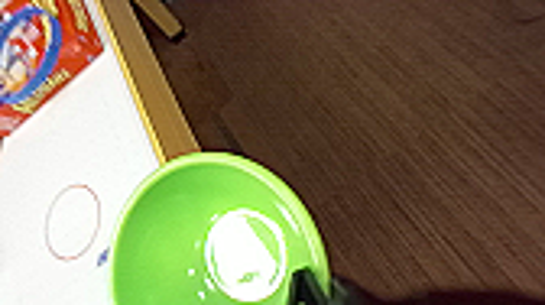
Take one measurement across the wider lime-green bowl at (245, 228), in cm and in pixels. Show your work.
True size ≈ 12.0 cm
Opposite edges: (118, 228), (316, 228)
Size in the image = 316 - 118 = 198 px
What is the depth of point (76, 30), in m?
0.52
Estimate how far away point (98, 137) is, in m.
0.49
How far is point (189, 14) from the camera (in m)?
1.55
